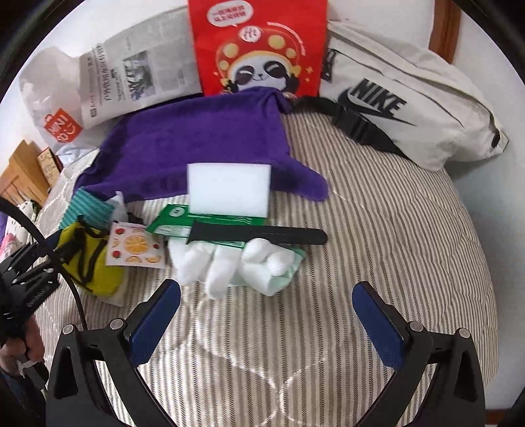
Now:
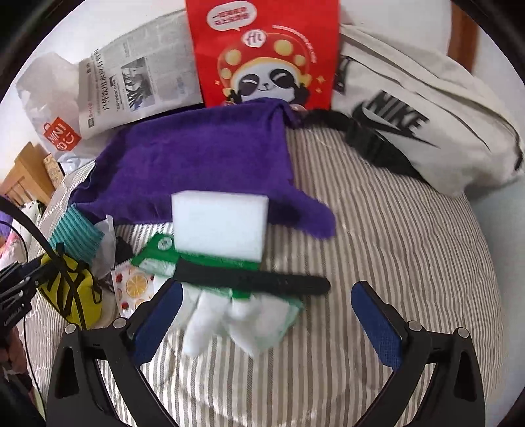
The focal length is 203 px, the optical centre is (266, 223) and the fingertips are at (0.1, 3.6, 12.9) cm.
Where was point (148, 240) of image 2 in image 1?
[160, 211]
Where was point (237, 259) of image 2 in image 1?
[246, 217]
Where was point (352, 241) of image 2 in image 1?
[343, 204]
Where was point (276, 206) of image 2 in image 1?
[277, 174]
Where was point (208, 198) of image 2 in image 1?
[219, 167]
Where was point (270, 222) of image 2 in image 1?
[272, 188]
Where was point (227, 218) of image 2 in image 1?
[236, 181]
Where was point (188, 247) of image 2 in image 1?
[202, 210]
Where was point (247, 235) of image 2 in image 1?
[254, 196]
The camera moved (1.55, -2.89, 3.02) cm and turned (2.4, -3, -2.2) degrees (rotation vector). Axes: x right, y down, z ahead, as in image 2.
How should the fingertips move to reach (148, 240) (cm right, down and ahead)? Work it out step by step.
In image 1: (160, 211)
Lens distortion: too large to triangulate
Depth ≈ 20.4 cm
Right of the camera ≈ -13.6 cm
Down from the camera ≈ 2.0 cm
From the fingertips = (right, down, depth) − fingertips = (-13.6, 2.0, 20.4) − (0.1, 3.6, 12.9) = (-13.7, -1.6, 7.5) cm
Between the fingers? no
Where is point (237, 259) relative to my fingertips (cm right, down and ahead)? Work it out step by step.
In image 1: (246, 217)
Lens distortion: small
Corrected for the turn = (246, 217) rotated by (-2.4, 3, 2.2) degrees = (257, 225)
Shift in y = 225 − 259 = -34 px
Pixels from centre = 225 − 223 = 2 px
Depth = (focal length × move down − pixels from centre × move ahead) / shift = (203 × (-2.89) − 2 × 3.02) / (-34) = (-586.67 − 6.04) / (-34) = -592.71 / (-34) = 17.4 cm
Right of the camera ≈ -2.6 cm
Down from the camera ≈ 3.2 cm
From the fingertips = (right, down, depth) − fingertips = (-2.6, 3.2, 17.4) − (0.1, 3.6, 12.9) = (-2.7, -0.4, 4.5) cm
Between the fingers? no
